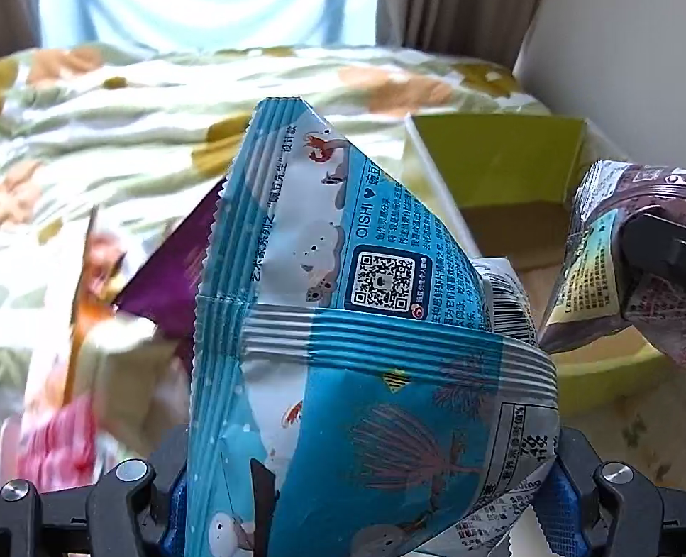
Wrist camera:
What's the camera's distance to the blue snack bag at (347, 350)?
(1) 40 mm
(2) 22 mm
(3) 12 mm
(4) 72 mm
4
distance camera the spot at (461, 195)
(1) 520 mm
(2) 806 mm
1
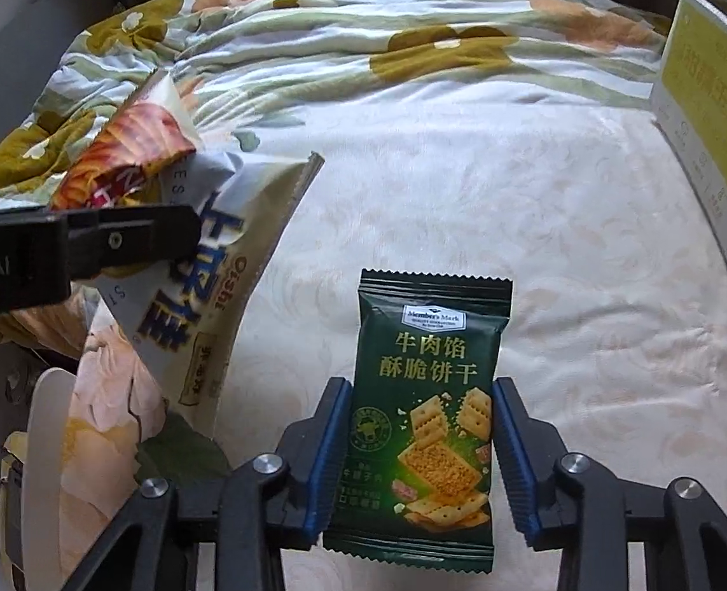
What's the camera's distance to the small green cracker packet at (427, 417)?
(1) 48 mm
(2) 105 mm
2
distance camera the spot at (226, 95)
(1) 1484 mm
(2) 644 mm
(3) 977 mm
(4) 2252 mm
2
